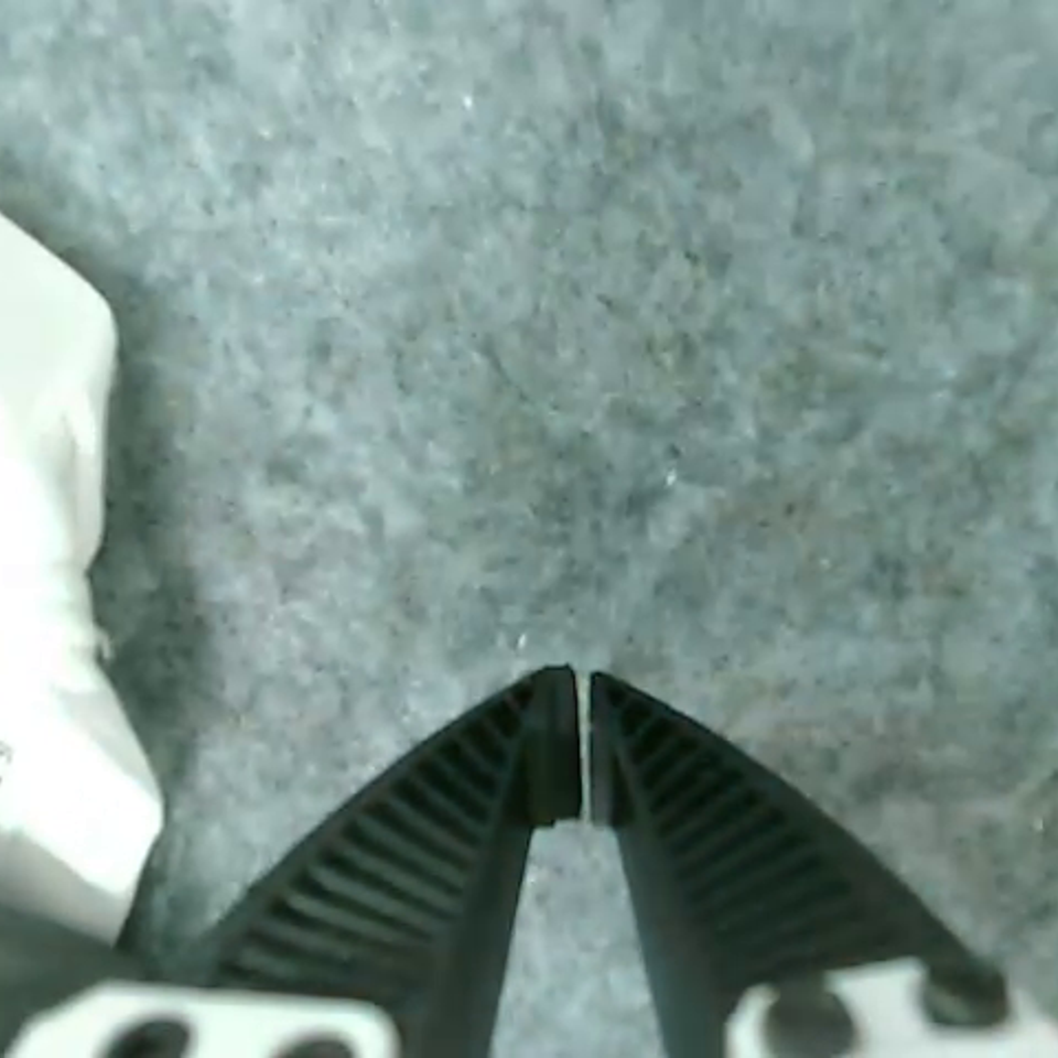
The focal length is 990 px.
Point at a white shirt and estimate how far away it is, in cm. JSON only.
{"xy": [12, 640], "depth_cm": 11.0}
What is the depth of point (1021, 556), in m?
0.127
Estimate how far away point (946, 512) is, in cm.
12.6
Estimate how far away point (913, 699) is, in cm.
13.1
